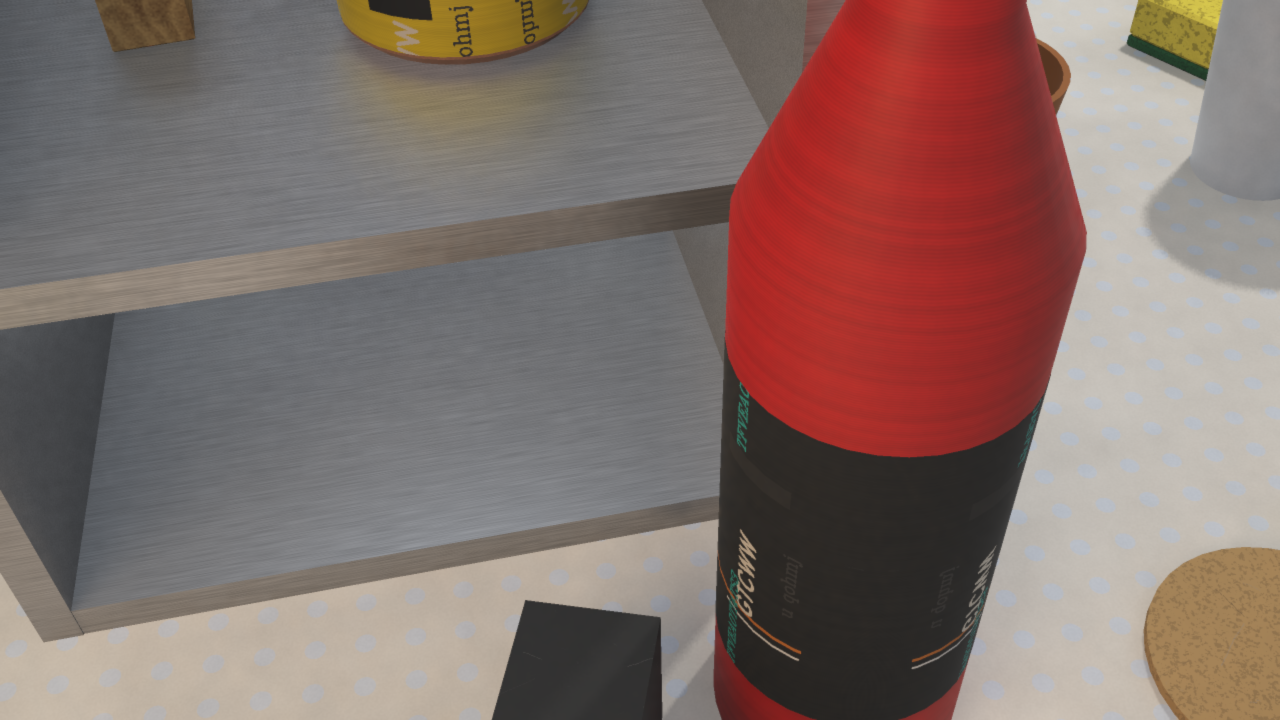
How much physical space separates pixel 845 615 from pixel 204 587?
22.3 cm

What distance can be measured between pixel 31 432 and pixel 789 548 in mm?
252

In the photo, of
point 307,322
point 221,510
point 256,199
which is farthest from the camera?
point 307,322

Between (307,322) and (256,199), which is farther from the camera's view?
(307,322)

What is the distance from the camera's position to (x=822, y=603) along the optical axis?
30.7 centimetres

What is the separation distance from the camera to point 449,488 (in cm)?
44.2

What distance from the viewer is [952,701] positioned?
0.361 m

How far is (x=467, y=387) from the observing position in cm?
48.0

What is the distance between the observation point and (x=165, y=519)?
1.427 feet

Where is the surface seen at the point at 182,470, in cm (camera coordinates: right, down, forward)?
(-16.7, 4.0, 45.2)

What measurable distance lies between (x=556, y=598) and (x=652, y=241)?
183 millimetres

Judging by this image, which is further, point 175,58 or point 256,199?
point 175,58

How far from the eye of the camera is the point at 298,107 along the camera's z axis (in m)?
0.380

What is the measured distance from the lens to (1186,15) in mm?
644

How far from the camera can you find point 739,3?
1.233ft

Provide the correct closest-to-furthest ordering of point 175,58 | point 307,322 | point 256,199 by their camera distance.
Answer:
point 256,199 → point 175,58 → point 307,322

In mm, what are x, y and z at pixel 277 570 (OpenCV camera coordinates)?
(-122, 71, 418)

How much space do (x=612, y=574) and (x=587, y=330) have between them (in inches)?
4.45

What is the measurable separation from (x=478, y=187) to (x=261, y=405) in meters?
0.175

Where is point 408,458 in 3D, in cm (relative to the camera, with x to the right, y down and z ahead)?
(-8.5, 3.6, 45.3)

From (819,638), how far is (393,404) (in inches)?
8.54

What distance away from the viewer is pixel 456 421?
0.466 m
